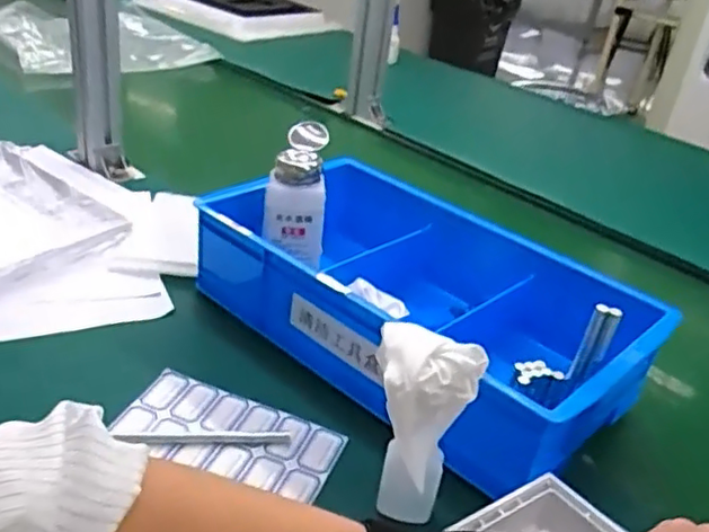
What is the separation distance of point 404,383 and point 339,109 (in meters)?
0.78

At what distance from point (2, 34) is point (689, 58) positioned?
1162mm

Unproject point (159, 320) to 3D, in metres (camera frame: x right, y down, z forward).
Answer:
(-0.162, 0.045, 0.585)

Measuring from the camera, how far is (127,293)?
24.13 inches

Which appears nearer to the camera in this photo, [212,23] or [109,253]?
[109,253]

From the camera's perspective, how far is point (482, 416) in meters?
0.44

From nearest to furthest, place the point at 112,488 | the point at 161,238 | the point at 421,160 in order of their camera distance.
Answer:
the point at 112,488, the point at 161,238, the point at 421,160

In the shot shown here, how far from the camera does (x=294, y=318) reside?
0.55m

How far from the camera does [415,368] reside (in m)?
0.37

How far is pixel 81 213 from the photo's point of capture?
2.285 feet

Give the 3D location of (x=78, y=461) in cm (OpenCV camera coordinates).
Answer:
(-9.7, 6.9, 24.5)

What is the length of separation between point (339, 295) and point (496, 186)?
1.593ft

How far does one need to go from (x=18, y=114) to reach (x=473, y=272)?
830 millimetres

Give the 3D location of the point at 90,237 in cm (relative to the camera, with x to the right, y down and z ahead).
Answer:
(-24.5, -2.7, 65.4)

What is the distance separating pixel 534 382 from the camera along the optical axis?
0.48 m

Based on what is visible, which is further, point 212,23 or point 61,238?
point 212,23

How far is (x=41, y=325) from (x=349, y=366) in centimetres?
25.0

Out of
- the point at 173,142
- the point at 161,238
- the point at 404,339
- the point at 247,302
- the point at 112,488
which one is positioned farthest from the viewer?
the point at 173,142

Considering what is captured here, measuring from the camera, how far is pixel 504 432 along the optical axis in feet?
1.43

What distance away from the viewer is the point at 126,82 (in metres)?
1.21

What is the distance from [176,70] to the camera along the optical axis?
1195 millimetres

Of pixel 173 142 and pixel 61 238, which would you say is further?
pixel 173 142

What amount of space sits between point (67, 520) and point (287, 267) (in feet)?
1.04
